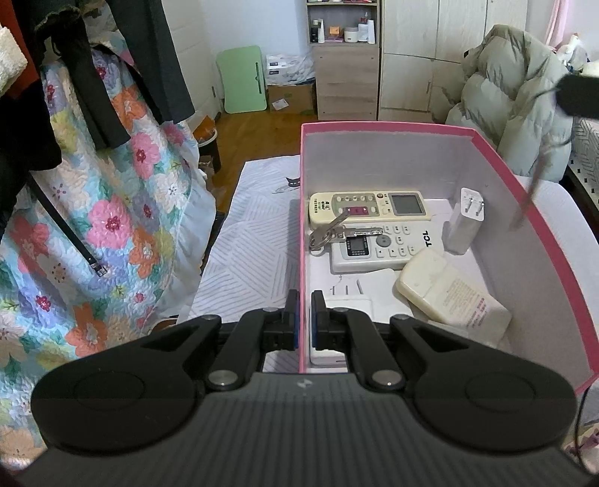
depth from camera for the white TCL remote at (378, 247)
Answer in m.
0.282
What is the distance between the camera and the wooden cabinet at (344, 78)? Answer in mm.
1752
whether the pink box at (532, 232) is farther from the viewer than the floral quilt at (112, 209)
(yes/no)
No.
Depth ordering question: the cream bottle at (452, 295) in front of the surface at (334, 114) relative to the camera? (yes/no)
Yes.
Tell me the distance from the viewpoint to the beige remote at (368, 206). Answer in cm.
32.0
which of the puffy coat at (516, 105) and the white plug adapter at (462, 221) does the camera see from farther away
puffy coat
